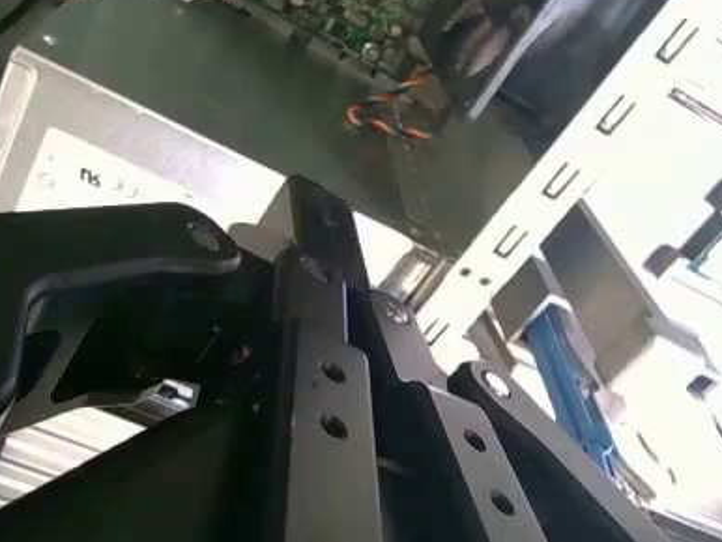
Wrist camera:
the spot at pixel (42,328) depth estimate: 8.6 centimeters
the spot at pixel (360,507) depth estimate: 7.3 centimeters
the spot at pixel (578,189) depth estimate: 20.9 centimeters
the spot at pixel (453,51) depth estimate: 24.7 centimeters
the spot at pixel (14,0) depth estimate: 32.3 centimeters
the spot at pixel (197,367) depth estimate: 11.0 centimeters
